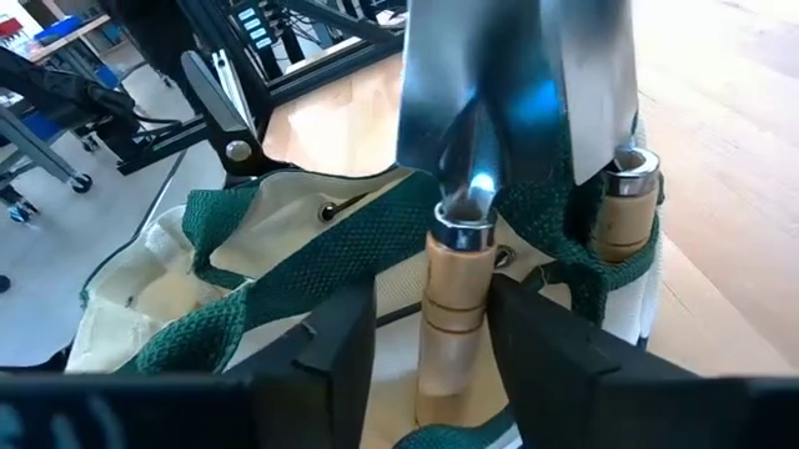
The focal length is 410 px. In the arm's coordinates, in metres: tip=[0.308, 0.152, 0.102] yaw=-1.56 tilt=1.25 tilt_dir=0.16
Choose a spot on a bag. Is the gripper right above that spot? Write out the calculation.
Bag: at (242, 257)
Going straight down, the gripper lands at: (526, 445)
Offset right in the picture ≈ -0.082 m
Offset up in the picture ≈ 0.047 m
Picture right, in the arm's axes = (cos(yaw), sin(yaw)) = (cos(-1.56), sin(-1.56)) = (0.011, -1.000)
Picture up, in the arm's axes = (-sin(yaw), cos(yaw)) = (1.000, 0.011)
Move = offset right * picture right + offset up * picture up = -0.082 * (0.011, -1.000) + 0.047 * (1.000, 0.011) = (0.046, 0.083) m
New position = tip + move = (0.308, 0.152) + (0.046, 0.083) = (0.354, 0.235) m
Length of the move = sqrt(0.046^2 + 0.083^2) = 0.095 m
Lined up (within 0.02 m)? 0.095 >= 0.02, so no
